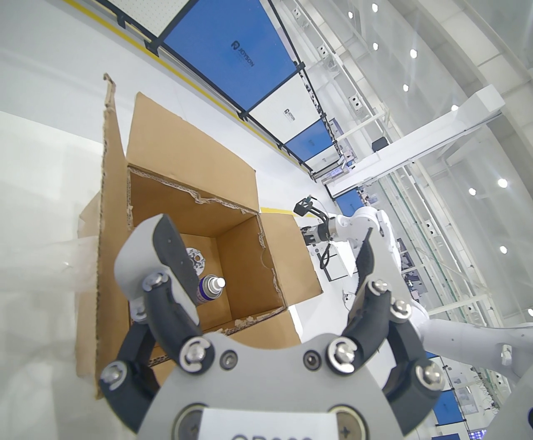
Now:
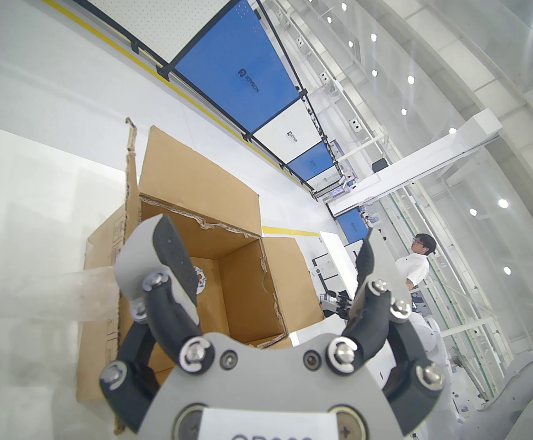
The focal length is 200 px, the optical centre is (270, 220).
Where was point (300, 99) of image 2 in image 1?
[298, 74]
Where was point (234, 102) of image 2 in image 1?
[228, 78]
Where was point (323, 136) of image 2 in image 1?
[322, 114]
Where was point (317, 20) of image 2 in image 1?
out of view
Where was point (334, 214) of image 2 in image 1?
[333, 195]
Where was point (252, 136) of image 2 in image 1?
[248, 115]
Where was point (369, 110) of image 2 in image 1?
[370, 86]
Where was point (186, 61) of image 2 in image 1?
[176, 33]
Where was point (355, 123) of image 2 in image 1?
[355, 100]
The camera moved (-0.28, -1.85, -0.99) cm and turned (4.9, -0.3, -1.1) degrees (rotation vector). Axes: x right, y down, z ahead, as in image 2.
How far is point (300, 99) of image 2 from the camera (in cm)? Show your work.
Match in image 1: (298, 74)
Lens distortion: small
With the camera's turn undone = (298, 74) rotated by (-4.9, 0.3, 1.1) degrees = (300, 99)
Shift in x = 300 − 300 = 0 px, too small to triangulate
Depth by eye ≈ 278.8 cm
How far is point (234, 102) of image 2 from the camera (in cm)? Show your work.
Match in image 1: (228, 78)
Lens distortion: small
With the camera's turn undone = (228, 78) rotated by (-4.9, 0.3, 1.1) degrees = (234, 102)
Shift in x = 234 − 234 = 0 px, too small to triangulate
Depth by eye ≈ 250.9 cm
